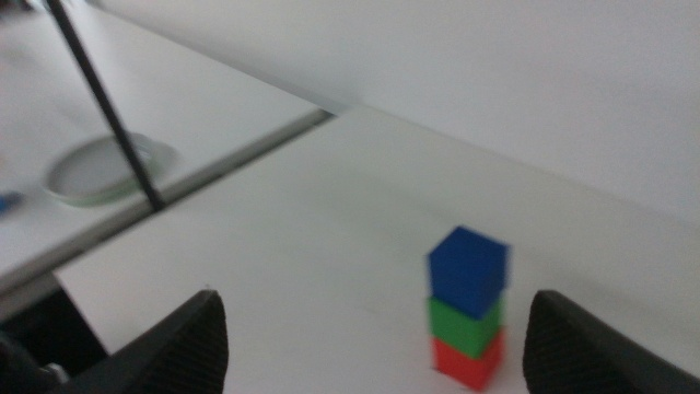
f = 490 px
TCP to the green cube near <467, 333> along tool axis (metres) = 0.27
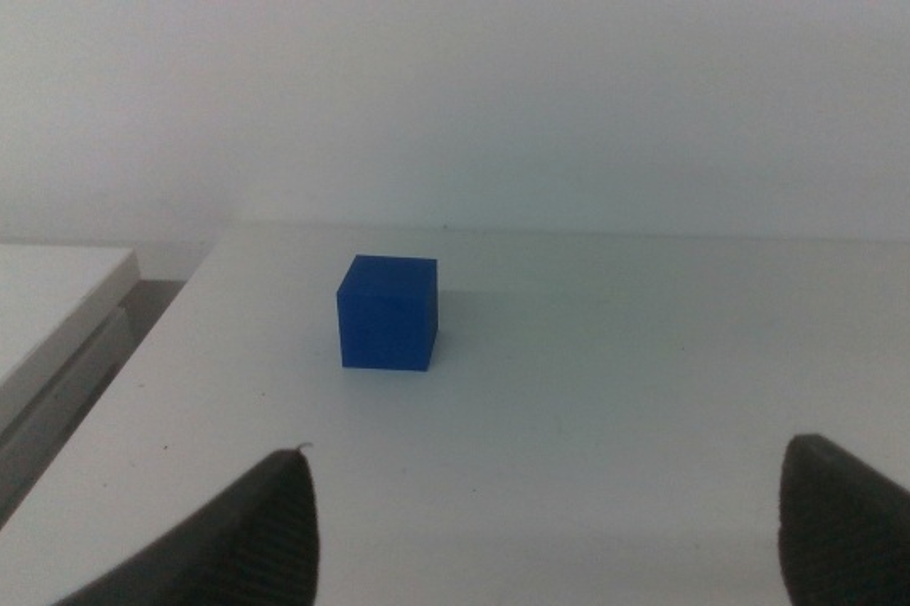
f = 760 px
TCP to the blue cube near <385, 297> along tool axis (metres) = 0.30
